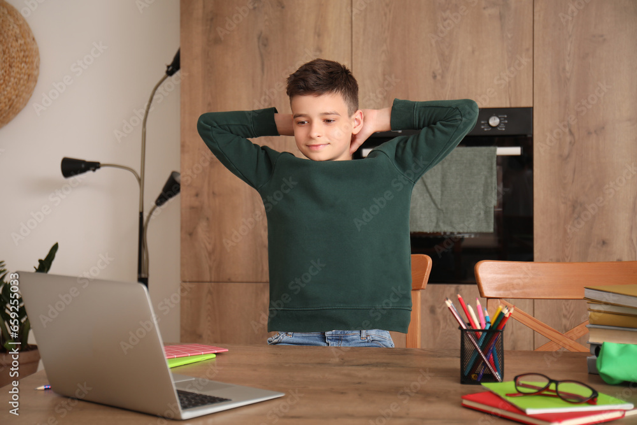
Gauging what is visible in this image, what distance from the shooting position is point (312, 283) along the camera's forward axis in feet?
3.99

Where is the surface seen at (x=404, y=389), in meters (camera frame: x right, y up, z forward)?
(0.12, -0.24, 0.72)

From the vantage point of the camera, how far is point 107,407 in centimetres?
66

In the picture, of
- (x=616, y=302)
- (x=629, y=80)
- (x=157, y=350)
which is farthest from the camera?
(x=629, y=80)

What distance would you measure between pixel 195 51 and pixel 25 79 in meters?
1.02

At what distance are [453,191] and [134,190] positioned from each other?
5.58ft

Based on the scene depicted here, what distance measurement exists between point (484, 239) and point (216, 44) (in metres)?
1.39

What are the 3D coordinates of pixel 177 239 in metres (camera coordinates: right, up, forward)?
(-0.78, -0.15, 2.93)

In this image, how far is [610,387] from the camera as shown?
74 centimetres

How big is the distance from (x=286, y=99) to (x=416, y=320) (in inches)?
48.5

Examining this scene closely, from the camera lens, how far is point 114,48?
114 inches

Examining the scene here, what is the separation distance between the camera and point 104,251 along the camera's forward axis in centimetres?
287

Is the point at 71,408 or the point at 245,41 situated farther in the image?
the point at 245,41

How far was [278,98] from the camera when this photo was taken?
7.34 feet

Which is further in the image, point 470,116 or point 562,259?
point 562,259

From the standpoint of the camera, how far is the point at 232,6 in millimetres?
2264

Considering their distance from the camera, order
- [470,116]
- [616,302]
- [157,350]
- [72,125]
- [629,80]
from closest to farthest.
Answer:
[157,350]
[616,302]
[470,116]
[629,80]
[72,125]

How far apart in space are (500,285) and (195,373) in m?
0.75

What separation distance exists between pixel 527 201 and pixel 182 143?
144 centimetres

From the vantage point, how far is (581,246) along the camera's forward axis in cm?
209

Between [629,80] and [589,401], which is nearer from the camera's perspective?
[589,401]

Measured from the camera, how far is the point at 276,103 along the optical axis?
2238 mm

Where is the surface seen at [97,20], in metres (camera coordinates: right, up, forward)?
(-1.19, 1.04, 2.88)
